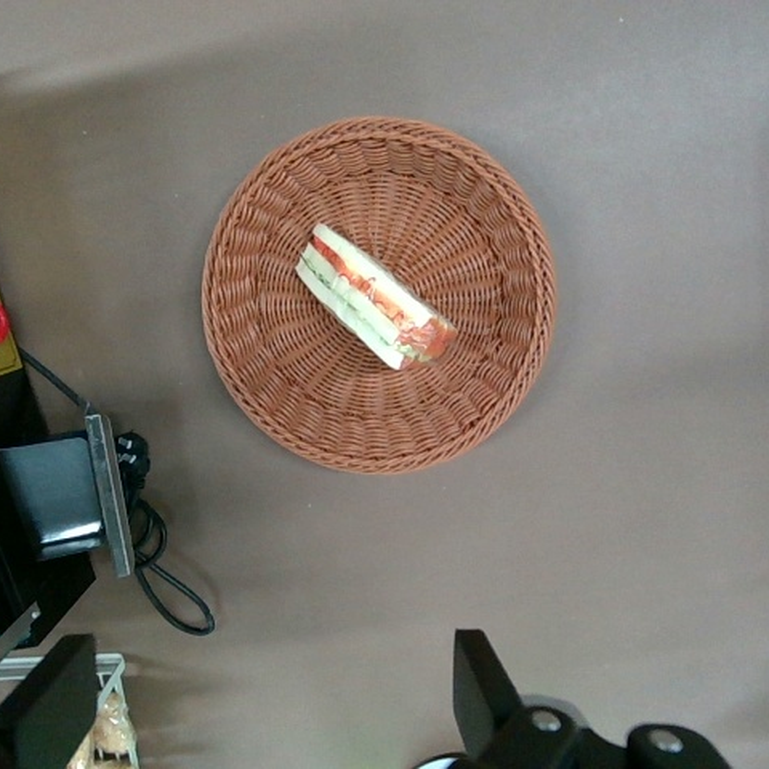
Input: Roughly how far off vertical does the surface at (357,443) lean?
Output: 39 degrees
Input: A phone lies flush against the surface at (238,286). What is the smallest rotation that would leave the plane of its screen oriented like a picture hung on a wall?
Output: 30 degrees
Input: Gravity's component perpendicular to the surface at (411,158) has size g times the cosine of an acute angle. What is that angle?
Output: 63 degrees
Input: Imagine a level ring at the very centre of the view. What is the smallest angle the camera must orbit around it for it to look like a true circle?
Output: 13 degrees
